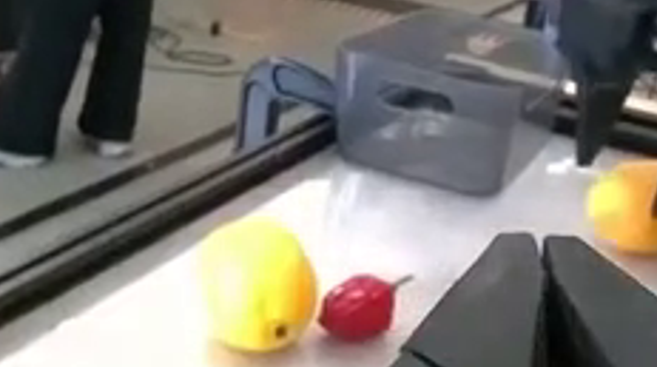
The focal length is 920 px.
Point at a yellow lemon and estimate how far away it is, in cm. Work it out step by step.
Location: (251, 254)
Edges: (250, 221), (269, 351)
Span in pixels = sqrt((269 - 250)^2 + (351 - 221)^2) = 131 px
Actual span: about 5.8 cm
Depth = focal length * actual span / span in pixels = 920 * 5.8 / 131 = 40.7 cm
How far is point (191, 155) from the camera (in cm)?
281.2
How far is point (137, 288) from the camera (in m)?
0.451
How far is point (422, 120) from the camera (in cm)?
61.5
